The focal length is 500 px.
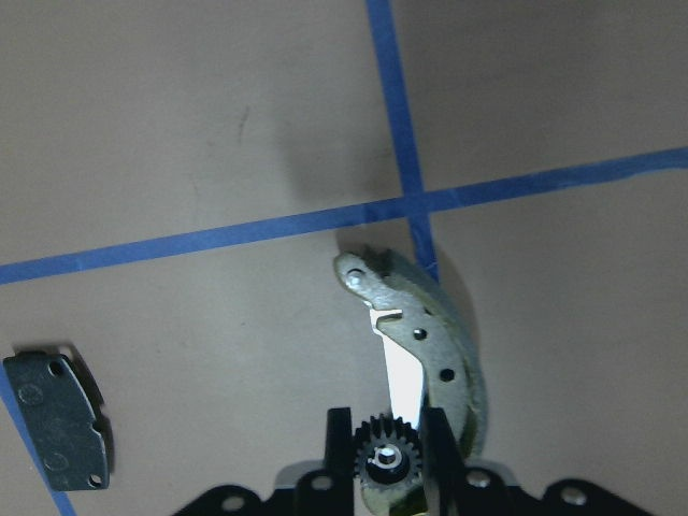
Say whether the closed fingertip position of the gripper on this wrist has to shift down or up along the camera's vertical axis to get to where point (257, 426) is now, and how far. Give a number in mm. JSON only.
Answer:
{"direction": "down", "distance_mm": 36}

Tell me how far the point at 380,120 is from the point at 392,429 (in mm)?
132

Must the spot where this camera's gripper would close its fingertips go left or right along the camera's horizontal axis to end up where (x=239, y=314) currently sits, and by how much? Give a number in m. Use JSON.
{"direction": "left", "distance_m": 0.068}

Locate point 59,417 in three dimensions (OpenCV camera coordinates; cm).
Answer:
(-15.6, 8.6, 27.1)

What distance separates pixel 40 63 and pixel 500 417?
28.4 cm

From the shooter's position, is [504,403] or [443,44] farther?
[504,403]

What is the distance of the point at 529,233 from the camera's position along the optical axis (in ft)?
0.777

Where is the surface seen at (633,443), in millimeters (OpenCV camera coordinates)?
(160, 102, 277)

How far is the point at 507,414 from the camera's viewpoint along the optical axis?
27.3 cm

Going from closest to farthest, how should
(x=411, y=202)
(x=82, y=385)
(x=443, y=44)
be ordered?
1. (x=443, y=44)
2. (x=411, y=202)
3. (x=82, y=385)

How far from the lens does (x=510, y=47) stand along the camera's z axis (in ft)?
0.688

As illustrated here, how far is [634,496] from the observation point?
0.290 meters

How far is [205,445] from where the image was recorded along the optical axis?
11.28 inches

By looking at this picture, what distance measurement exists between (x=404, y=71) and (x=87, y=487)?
0.938ft

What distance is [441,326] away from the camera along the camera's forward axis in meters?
0.233

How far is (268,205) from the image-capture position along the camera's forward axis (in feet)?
0.776

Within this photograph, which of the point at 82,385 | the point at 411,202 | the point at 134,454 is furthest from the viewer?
the point at 134,454

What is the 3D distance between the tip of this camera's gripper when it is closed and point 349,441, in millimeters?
28

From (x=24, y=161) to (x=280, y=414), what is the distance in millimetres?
180

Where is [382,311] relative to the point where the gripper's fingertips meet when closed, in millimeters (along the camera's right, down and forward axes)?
(4, -33, 76)

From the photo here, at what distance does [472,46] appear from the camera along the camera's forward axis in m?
0.210

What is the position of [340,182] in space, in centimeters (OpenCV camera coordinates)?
(-0.3, -3.6, 23.2)

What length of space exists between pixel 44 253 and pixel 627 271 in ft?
0.942

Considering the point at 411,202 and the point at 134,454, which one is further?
the point at 134,454

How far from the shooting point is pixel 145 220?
0.790 ft

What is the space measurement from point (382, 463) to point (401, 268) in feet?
0.307

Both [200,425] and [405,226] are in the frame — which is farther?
[200,425]
